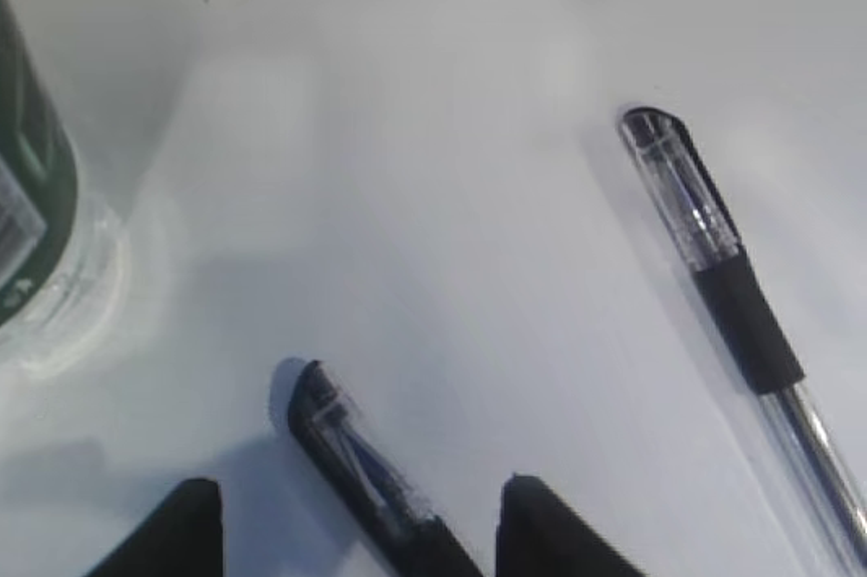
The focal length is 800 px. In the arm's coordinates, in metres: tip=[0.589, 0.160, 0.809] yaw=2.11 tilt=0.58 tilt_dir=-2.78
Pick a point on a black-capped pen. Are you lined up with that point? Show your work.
Black-capped pen: at (371, 473)
Spot straight below the gripper: (337, 524)
Offset right in the picture ~ 0.006 m
Offset up in the picture ~ 0.010 m
Picture right, in the arm's axes = (cos(yaw), sin(yaw)) = (cos(2.11), sin(2.11)) = (-0.513, 0.858)
Picture up, in the arm's axes = (-sin(yaw), cos(yaw)) = (-0.858, -0.513)
Move = offset right * picture right + offset up * picture up = 0.006 * (-0.513, 0.858) + 0.010 * (-0.858, -0.513) = (-0.012, 0.000) m
Target = tip + move = (0.589, 0.160) + (-0.012, 0.000) = (0.577, 0.160) m
Length of the move = sqrt((-0.012)**2 + 0.000**2) = 0.012 m
Lined up (within 0.02 m)? 0.012 < 0.02, so yes
